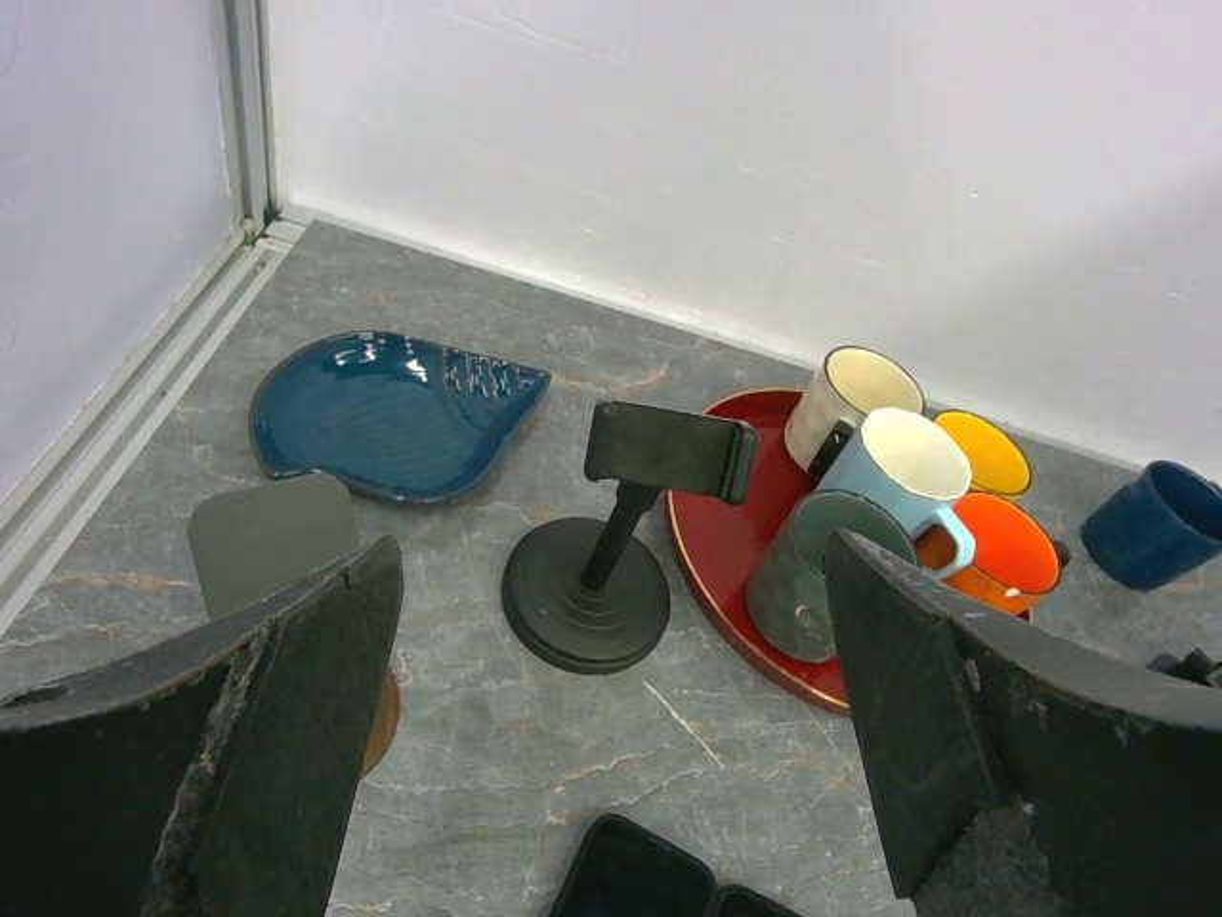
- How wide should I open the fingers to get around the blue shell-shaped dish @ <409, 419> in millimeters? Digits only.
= 170
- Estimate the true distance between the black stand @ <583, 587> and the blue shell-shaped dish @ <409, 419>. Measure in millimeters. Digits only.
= 179
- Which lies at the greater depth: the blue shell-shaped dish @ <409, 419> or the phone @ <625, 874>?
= blue shell-shaped dish
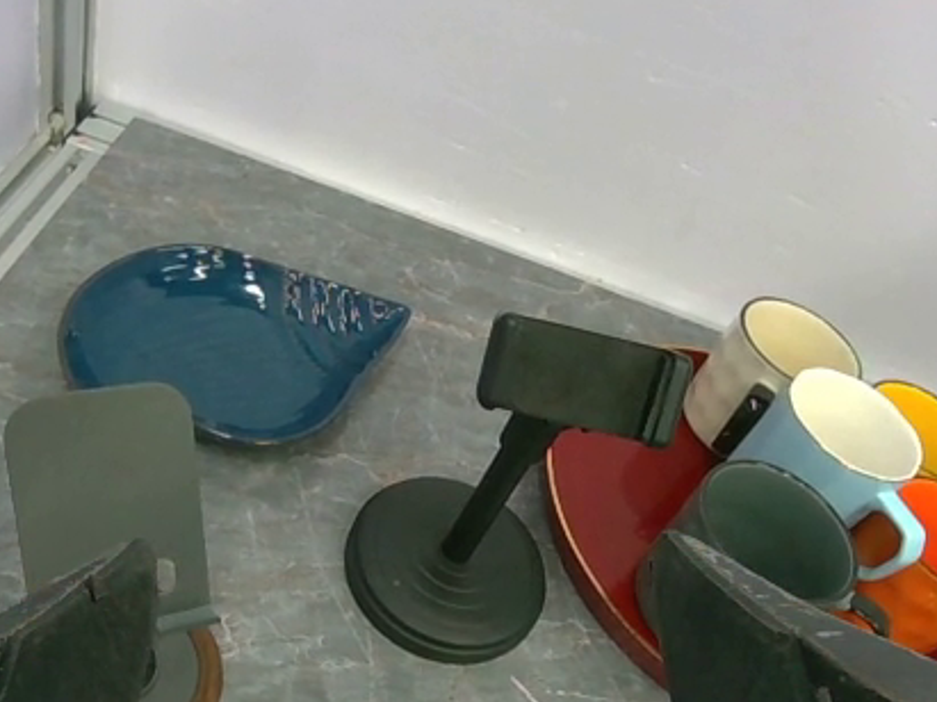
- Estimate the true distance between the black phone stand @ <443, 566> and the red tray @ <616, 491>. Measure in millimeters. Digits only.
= 153
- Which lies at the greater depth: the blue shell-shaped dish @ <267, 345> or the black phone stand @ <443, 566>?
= blue shell-shaped dish
